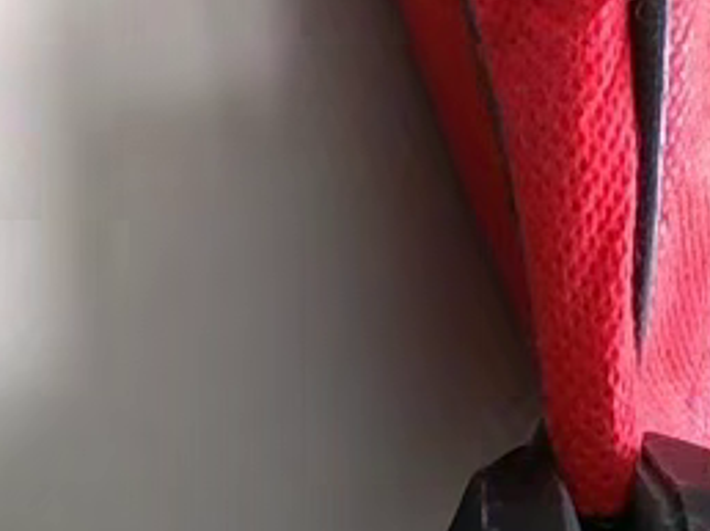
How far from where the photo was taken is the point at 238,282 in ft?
0.372

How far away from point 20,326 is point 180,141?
24 millimetres

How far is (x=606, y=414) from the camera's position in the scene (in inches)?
3.21

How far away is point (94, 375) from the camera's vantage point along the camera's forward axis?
100mm

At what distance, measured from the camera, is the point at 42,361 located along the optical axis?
0.314ft

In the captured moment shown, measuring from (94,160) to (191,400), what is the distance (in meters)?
0.025

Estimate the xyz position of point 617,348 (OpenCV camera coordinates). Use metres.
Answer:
(0.020, 0.006, 0.081)

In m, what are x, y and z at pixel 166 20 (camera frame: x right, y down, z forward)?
(-0.017, -0.023, 0.107)

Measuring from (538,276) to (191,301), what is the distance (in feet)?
0.131

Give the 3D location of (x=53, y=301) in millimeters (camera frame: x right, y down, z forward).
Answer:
(-25, 3, 96)

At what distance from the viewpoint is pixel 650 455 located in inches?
3.28

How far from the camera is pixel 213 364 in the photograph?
0.363 ft

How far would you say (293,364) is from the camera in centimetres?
12.0

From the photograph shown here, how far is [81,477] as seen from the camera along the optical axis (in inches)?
3.89

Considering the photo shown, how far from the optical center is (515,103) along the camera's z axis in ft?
0.265
